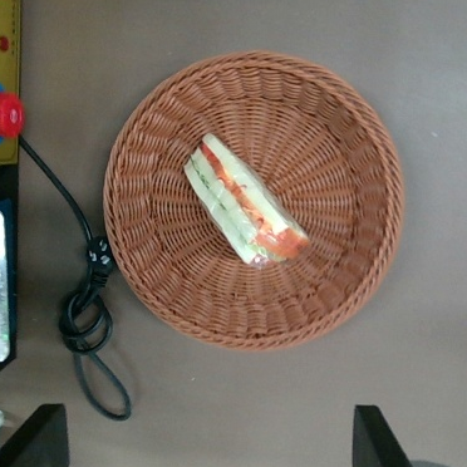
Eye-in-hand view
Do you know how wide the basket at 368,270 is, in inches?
Approximately 11.4in.

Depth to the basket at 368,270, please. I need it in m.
Somewhere near 0.487m.

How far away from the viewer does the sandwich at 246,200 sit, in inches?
The camera is 16.8in from the sandwich at 246,200.

